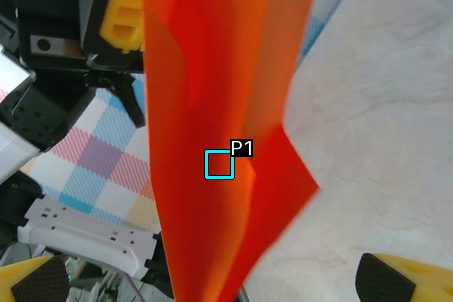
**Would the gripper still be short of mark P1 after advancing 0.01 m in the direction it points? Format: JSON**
{"answer": true}

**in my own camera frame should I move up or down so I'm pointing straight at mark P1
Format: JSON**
{"answer": "up"}

